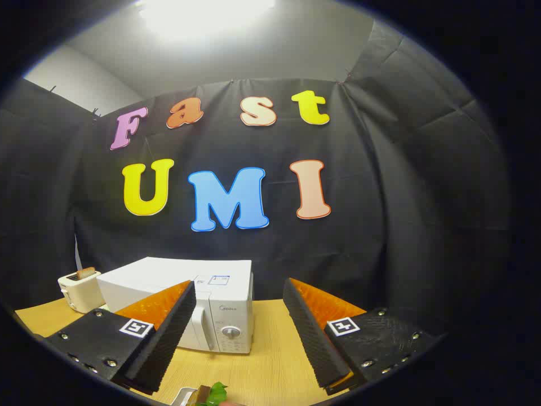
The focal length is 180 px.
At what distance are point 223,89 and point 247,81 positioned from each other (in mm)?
153

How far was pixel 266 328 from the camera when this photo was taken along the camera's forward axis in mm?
455

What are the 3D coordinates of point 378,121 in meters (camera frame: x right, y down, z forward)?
(0.532, -0.441, 0.686)

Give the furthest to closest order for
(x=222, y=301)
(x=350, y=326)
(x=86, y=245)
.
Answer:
1. (x=86, y=245)
2. (x=222, y=301)
3. (x=350, y=326)

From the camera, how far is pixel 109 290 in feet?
0.90

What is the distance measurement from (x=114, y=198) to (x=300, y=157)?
37.98 inches

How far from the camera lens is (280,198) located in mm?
753

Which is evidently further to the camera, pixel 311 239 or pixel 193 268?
pixel 311 239

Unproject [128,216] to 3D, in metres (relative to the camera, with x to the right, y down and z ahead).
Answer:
(-0.702, 0.073, 0.723)

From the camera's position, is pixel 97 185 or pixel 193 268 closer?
pixel 193 268

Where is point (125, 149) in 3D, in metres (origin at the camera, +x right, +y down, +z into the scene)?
(-0.789, -0.364, 0.754)

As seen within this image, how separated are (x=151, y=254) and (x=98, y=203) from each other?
484 mm

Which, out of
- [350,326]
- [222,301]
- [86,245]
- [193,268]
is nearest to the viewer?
[350,326]

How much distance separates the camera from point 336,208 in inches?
28.99

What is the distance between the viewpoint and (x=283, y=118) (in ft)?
2.63

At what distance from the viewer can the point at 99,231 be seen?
0.68 meters

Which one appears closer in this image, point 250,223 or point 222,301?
point 222,301

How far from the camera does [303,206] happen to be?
0.75 m

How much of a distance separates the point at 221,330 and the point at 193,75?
2258mm

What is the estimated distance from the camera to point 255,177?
0.76m

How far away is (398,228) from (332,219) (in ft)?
0.98

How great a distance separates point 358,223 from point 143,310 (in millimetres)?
771

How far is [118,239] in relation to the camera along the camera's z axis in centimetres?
70.0
